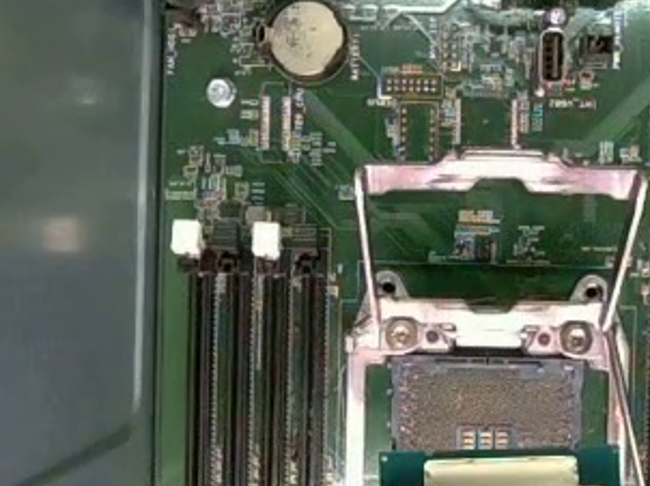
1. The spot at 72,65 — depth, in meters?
Roughly 0.197 m from the viewpoint.
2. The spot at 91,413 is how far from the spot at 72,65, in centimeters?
Somewhere around 8.0 cm.
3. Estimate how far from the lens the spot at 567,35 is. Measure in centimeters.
22.4 cm.
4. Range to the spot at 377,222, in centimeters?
Depth: 23.3 cm.
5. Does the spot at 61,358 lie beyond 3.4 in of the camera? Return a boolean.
True
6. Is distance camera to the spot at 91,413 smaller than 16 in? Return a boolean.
True
